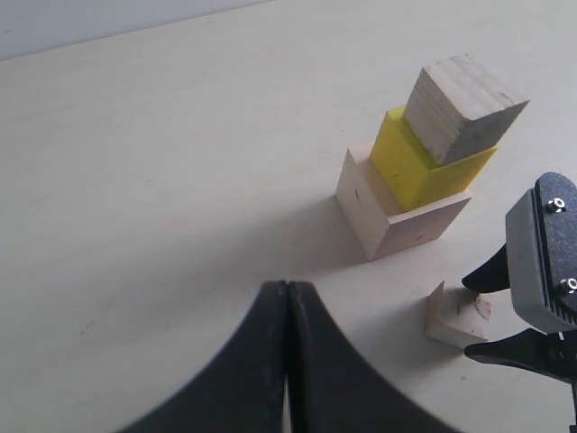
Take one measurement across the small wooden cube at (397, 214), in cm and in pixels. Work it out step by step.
Real size: about 10.6 cm
Edges: (337, 186), (439, 235)
Apparent size = sqrt((439 - 337)^2 + (235 - 186)^2) = 113 px
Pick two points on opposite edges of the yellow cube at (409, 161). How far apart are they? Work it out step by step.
Real size: about 8.0 cm
Edges: (374, 146), (467, 186)
Apparent size = sqrt((467 - 374)^2 + (186 - 146)^2) = 101 px
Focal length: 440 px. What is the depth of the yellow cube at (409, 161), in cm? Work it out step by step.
Depth = focal length * real size / apparent size = 440 * 8.0 / 101 = 34.9 cm
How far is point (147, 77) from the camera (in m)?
0.529
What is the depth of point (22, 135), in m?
0.475
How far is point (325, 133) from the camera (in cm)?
49.9
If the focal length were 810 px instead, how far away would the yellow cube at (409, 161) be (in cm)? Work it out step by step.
Depth = focal length * real size / apparent size = 810 * 8.0 / 101 = 64.2 cm
